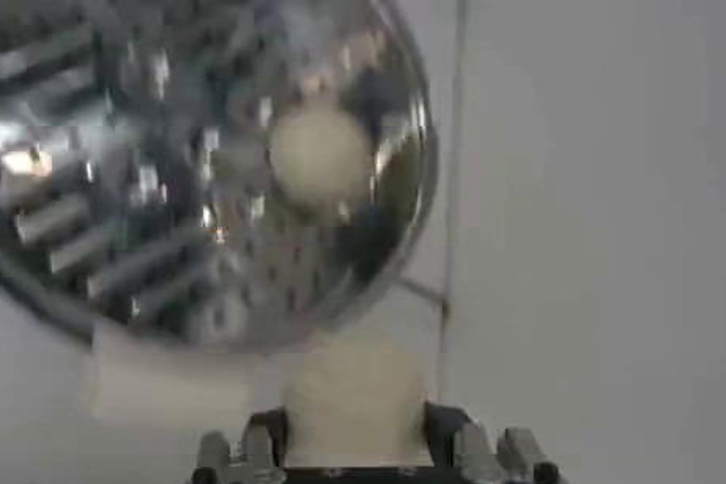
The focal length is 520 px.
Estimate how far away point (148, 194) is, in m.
0.323
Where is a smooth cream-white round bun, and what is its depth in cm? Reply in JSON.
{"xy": [320, 142], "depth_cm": 34.3}
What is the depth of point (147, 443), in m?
0.427
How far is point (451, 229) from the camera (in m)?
0.618
